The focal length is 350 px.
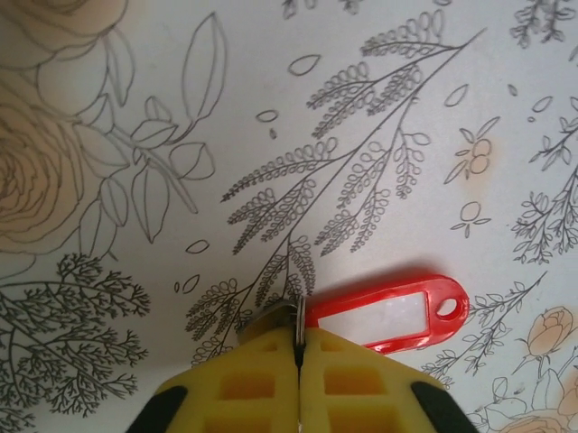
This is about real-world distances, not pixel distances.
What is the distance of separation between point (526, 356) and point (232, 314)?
99mm

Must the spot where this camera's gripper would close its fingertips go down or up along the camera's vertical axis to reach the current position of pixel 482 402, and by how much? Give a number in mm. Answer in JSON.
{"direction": "down", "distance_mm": 30}

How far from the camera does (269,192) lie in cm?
8.3

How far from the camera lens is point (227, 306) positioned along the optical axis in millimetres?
91

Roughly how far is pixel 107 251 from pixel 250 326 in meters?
0.040

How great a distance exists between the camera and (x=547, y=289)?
10.8cm

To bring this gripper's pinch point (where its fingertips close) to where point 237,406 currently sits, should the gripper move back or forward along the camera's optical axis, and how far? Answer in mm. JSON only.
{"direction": "back", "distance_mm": 35}

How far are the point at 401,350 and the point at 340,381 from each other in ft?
0.131

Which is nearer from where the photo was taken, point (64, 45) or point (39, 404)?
point (64, 45)

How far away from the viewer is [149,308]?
88 millimetres

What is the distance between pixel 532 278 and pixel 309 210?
0.242ft

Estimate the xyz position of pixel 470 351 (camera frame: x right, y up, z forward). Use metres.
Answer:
(0.057, -0.043, 0.111)

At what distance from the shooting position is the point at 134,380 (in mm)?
94

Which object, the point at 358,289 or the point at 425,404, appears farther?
the point at 358,289

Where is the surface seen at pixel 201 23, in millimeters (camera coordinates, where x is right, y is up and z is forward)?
(-18, 38, 68)

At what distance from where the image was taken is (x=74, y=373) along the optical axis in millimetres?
91

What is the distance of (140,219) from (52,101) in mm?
29

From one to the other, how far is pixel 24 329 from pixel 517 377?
14.9cm

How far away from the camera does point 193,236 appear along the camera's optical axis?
0.083m

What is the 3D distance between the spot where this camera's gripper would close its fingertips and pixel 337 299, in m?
0.016

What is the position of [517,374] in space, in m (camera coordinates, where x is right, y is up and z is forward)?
(0.077, -0.054, 0.119)

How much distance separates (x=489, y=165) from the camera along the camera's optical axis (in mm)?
90

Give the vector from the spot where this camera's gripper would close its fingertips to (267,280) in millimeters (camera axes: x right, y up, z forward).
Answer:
(-8, 18, -3)

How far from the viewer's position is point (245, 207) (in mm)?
83

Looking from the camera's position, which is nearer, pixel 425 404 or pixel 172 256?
pixel 425 404
